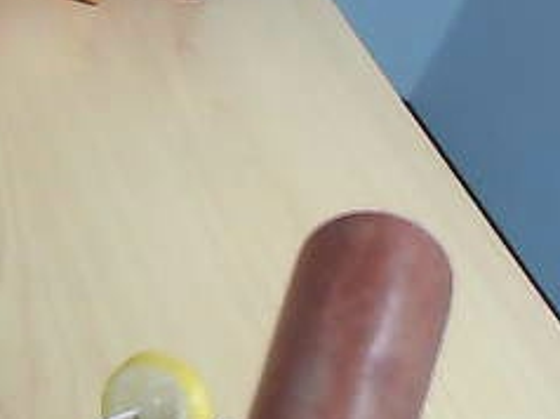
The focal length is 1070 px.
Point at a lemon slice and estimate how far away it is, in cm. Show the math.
Position in the image: (156, 387)
Opposite edges: (105, 412), (210, 403)
Size in pixels = √((210 - 105)² + (412 - 403)²) = 105 px
True size ≈ 3.6 cm
Depth = focal length · true size / size in pixels = 1070 · 3.6 / 105 = 36.7 cm
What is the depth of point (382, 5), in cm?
236.8
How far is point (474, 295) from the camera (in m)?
0.70
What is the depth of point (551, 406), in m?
0.65
